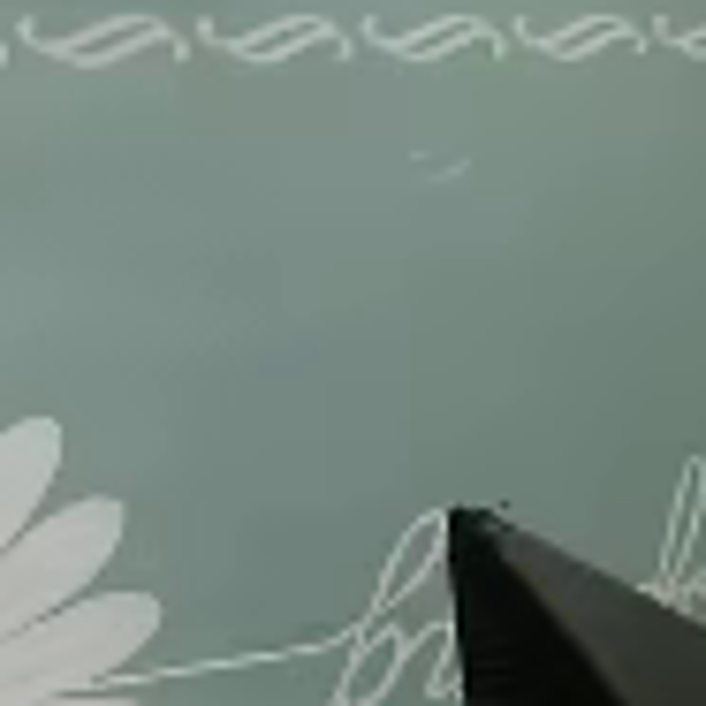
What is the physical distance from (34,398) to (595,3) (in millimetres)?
144

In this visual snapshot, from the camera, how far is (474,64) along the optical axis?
0.360 metres

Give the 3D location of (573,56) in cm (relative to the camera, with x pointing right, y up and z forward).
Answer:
(4.4, 5.9, 37.2)

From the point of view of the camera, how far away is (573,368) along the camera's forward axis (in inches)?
14.69

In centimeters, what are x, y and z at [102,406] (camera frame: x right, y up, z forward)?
(-4.4, -0.9, 31.9)

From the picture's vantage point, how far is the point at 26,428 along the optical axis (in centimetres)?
31.2

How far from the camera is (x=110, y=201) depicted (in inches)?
12.59

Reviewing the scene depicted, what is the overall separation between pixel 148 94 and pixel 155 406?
0.183ft

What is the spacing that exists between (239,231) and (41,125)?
0.140 ft

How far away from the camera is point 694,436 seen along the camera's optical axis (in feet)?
1.279

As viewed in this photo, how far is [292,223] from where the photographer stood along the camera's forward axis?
0.339 meters

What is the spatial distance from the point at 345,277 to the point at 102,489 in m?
0.063

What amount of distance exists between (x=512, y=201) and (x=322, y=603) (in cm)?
8.8

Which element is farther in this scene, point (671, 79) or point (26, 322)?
point (671, 79)

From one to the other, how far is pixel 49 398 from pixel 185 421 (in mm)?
27

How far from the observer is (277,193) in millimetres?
337

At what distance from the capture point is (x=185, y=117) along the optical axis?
12.88 inches

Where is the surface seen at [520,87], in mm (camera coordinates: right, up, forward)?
(33, 53, 365)

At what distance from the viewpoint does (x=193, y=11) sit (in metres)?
0.328
